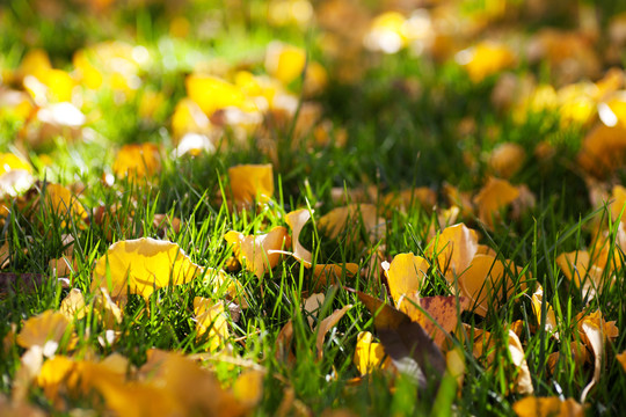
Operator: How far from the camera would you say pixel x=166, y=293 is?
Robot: about 54.1 centimetres
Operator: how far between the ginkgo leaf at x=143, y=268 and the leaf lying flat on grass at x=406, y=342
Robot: about 15.5 centimetres
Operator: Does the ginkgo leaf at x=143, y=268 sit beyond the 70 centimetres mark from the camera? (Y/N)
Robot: N
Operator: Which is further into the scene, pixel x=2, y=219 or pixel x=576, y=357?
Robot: pixel x=2, y=219
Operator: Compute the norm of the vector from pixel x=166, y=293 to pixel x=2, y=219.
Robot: about 14.8 centimetres
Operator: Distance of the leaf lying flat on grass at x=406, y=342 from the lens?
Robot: about 50.1 centimetres
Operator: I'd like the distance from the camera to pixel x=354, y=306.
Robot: about 54.0 centimetres
